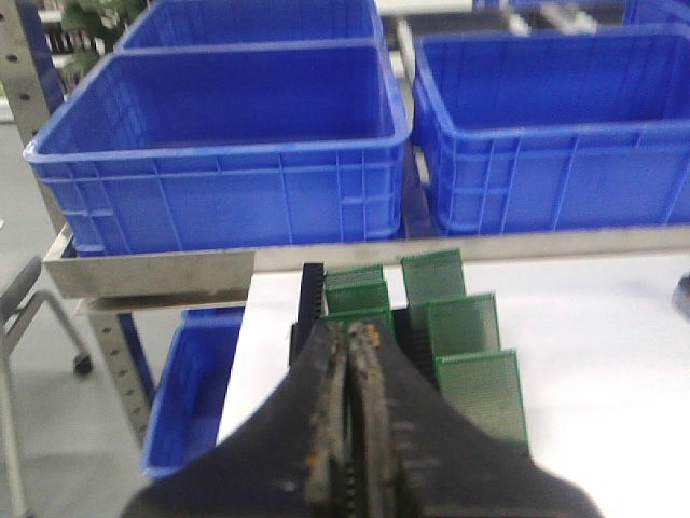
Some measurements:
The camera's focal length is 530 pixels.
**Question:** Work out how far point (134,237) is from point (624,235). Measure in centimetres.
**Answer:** 60.7

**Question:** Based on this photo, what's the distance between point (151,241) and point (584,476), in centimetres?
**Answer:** 52.5

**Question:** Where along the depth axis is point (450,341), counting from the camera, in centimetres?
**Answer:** 46.2

